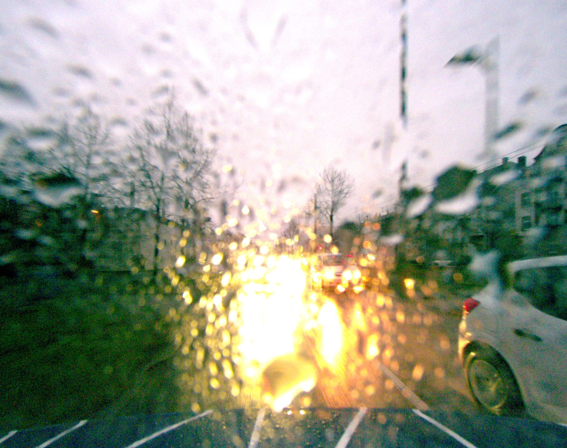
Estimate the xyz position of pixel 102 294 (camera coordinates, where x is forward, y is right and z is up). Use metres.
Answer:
(11.20, -7.26, -2.82)

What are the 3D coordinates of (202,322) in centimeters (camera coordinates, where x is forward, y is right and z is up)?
(736, -211, -253)

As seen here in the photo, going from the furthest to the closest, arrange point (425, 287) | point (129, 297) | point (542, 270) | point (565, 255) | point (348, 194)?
point (565, 255) → point (542, 270) → point (348, 194) → point (425, 287) → point (129, 297)

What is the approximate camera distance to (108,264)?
28148 millimetres

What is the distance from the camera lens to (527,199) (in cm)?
4790

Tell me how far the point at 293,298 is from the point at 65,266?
17322 mm

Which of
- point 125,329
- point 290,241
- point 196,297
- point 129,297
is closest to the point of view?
point 125,329

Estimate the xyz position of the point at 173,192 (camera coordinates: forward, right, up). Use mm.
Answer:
(15960, -5967, 1663)

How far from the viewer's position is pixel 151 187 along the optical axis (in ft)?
52.1

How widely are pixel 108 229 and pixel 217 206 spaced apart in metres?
15.0

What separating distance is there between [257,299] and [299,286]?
2.58 meters

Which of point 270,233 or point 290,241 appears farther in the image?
point 290,241

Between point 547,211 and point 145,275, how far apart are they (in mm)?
50553

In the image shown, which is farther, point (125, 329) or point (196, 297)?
point (196, 297)

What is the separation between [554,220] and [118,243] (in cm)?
5335

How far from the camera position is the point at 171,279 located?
1834 centimetres

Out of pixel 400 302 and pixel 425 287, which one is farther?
pixel 425 287

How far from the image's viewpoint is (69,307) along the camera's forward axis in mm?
8737

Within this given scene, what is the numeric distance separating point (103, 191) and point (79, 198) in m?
1.90

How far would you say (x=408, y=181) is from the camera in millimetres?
12392

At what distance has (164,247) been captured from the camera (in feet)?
115

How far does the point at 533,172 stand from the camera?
46171mm

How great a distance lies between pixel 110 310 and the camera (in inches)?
332
